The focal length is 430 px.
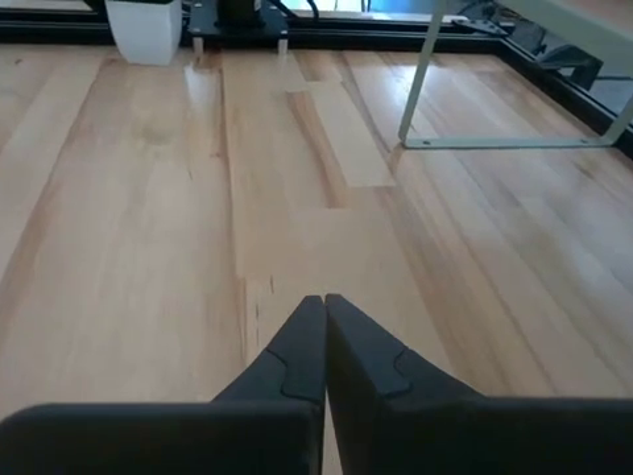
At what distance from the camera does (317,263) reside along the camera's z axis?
28.0 centimetres

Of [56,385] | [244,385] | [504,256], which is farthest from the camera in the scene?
[504,256]

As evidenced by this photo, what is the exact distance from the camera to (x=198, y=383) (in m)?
0.208

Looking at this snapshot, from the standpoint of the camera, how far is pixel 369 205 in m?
0.332

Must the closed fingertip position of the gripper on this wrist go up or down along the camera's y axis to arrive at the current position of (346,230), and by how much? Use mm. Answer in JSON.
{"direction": "up", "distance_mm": 24}

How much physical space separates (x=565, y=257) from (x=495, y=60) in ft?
1.299

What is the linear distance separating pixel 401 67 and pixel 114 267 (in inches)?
17.26

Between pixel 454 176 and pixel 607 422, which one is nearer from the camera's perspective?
pixel 607 422

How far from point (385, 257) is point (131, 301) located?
0.162 meters

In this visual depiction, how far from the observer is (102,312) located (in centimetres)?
23.1

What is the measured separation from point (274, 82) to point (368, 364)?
17.89 inches

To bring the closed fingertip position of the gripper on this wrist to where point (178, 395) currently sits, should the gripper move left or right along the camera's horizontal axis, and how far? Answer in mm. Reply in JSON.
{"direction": "left", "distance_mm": 69}

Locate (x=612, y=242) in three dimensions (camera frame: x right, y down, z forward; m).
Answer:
(0.219, 0.004, 0.333)

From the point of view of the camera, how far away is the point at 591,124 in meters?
0.474

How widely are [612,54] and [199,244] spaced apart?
0.771 feet

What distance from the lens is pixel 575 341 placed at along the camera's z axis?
0.259 meters

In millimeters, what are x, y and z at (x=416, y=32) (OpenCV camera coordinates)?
(138, -286, 609)

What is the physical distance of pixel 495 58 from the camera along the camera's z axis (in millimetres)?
610

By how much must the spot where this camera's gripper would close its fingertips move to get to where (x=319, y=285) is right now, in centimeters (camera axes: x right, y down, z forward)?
(-0.1, 1.0, 15.6)

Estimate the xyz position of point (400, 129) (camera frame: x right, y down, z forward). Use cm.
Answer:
(7.6, -9.9, 40.2)

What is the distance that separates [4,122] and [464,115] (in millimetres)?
447

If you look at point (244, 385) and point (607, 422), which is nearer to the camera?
point (607, 422)

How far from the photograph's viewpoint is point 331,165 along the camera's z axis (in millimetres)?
367

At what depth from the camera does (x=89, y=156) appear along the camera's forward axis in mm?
337

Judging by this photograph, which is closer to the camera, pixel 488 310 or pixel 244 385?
pixel 244 385

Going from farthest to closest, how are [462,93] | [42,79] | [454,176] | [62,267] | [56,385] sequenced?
[462,93] → [42,79] → [454,176] → [62,267] → [56,385]

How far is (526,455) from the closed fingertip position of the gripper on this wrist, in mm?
73
